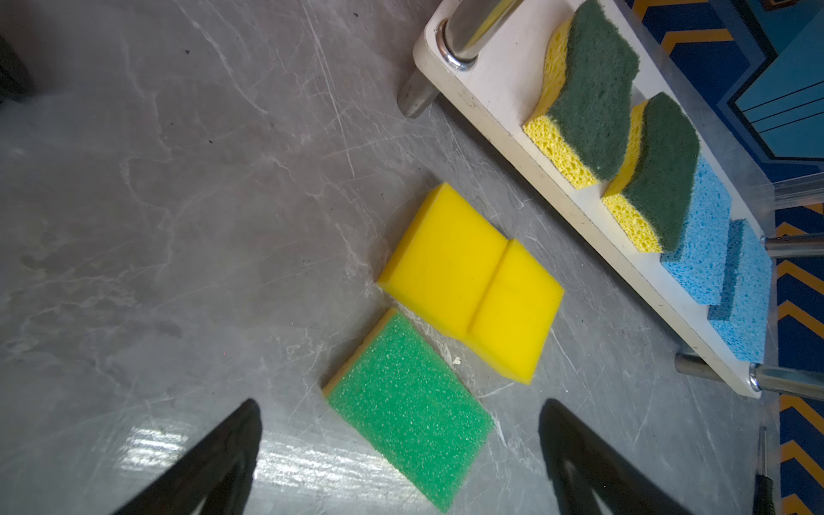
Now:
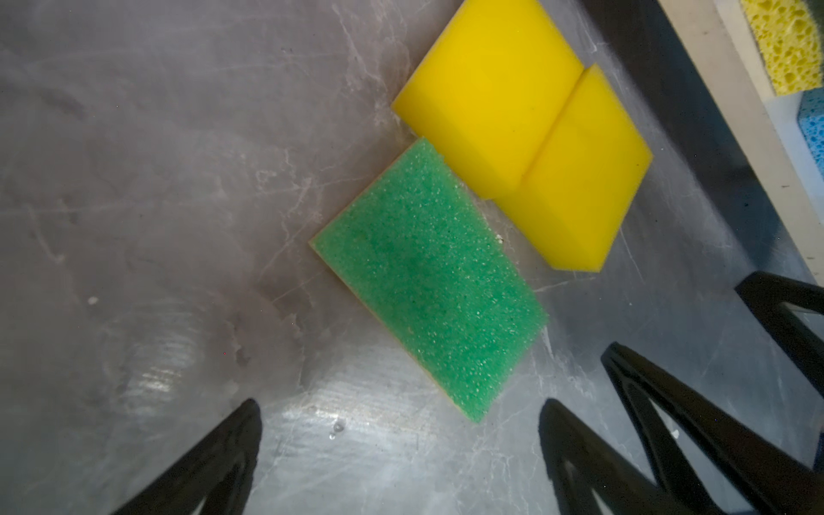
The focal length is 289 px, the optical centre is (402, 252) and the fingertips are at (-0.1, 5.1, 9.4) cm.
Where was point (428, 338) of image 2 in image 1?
[406, 455]
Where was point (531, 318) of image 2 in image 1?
[481, 425]
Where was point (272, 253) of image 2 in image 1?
[297, 402]
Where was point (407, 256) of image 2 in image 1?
[389, 398]
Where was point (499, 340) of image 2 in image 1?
[459, 447]
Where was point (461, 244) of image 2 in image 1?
[427, 381]
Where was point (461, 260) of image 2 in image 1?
[428, 393]
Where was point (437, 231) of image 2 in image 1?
[410, 376]
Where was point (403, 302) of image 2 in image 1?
[388, 431]
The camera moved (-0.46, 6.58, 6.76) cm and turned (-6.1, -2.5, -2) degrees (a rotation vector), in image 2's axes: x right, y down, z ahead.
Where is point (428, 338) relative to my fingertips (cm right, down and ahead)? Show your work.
Same point in image 1: (406, 455)
Lens distortion: small, but non-square pixels can throw off triangulation
Depth by eye: about 13.2 cm
Right of the camera: about 1.2 cm
Down from the camera: about 3.7 cm
From the fingertips = (right, down, depth) - fingertips = (1.2, 3.7, 13.2) - (-0.1, 5.1, 9.4) = (1.3, -1.4, 3.8) cm
If I closed now, would that point be between the fingertips? no
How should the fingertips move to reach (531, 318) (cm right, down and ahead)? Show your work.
Same point in image 1: (481, 425)
Lens distortion: small, but non-square pixels can throw off triangulation
Depth by eye: about 15.6 cm
Right of the camera: about 7.0 cm
Down from the camera: about 3.3 cm
From the fingertips = (right, down, depth) - fingertips = (7.0, 3.3, 15.6) - (-0.1, 5.1, 9.4) = (7.1, -1.8, 6.2) cm
If I closed now, would that point be between the fingertips? no
